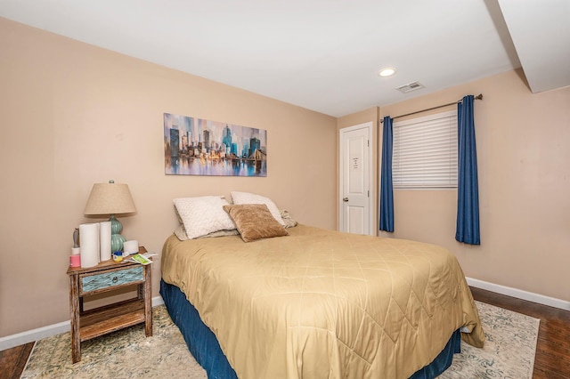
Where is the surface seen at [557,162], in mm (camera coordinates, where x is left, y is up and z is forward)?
(-2659, 265, 2445)

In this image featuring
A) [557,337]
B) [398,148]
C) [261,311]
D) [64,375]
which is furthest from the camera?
[398,148]

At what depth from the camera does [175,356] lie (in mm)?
1720

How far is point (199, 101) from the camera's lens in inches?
108

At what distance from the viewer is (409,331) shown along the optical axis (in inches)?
50.5

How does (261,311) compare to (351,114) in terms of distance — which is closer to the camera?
(261,311)

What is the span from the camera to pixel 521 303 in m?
2.51

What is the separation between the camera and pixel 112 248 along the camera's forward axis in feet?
6.58

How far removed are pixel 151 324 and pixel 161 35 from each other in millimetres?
2298

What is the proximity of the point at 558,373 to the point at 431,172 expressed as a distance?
2213mm

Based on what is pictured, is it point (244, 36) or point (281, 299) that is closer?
point (281, 299)

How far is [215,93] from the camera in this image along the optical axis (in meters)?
2.86

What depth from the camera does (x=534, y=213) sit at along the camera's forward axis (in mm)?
2572

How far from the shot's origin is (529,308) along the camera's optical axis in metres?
2.42

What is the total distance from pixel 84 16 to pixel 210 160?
4.89 ft

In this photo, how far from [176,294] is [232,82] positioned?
2.27m

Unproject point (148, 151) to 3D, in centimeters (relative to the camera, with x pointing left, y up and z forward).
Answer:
(132, 37, 243)

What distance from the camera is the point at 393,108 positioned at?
3633mm

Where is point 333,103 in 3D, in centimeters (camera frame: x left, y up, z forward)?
(-70, 123, 360)

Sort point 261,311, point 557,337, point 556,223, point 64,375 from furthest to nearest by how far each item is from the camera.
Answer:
point 556,223 → point 557,337 → point 64,375 → point 261,311

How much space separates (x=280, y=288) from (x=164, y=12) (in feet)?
6.54

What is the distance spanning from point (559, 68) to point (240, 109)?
9.76 ft
